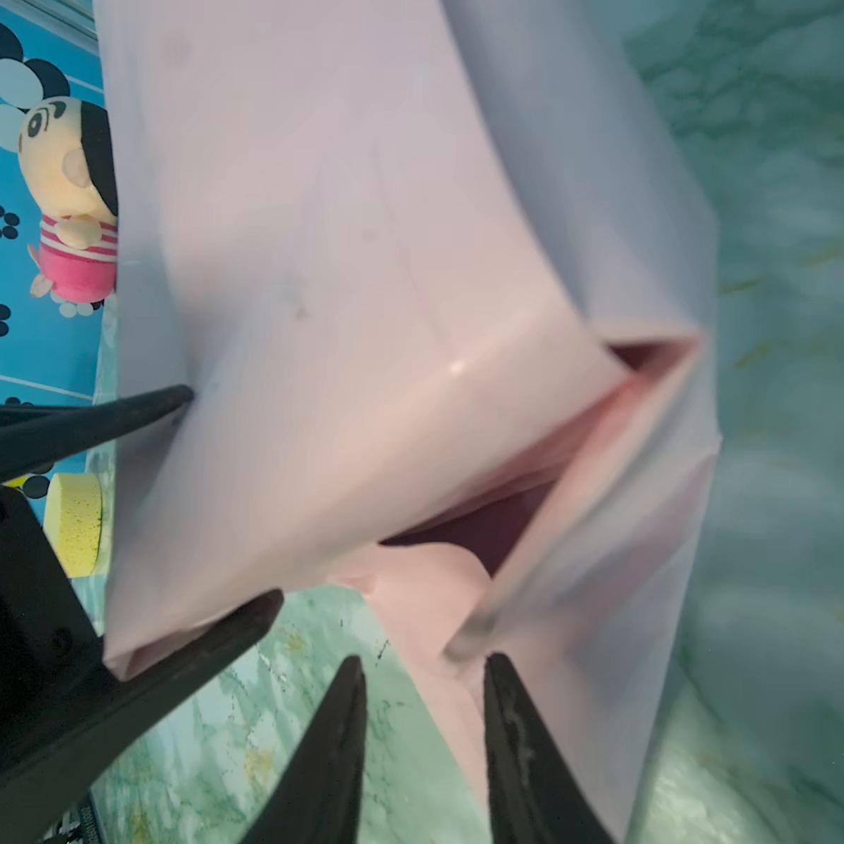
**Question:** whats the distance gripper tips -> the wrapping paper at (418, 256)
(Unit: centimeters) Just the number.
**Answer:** 8.1

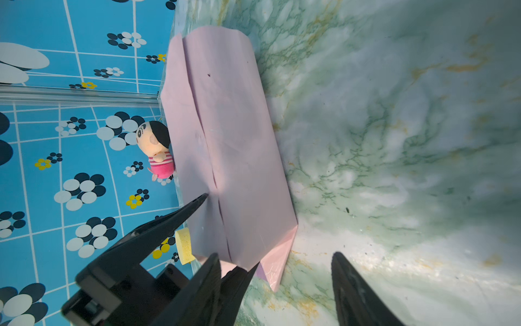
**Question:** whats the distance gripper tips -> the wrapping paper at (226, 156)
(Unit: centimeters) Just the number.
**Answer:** 9.0

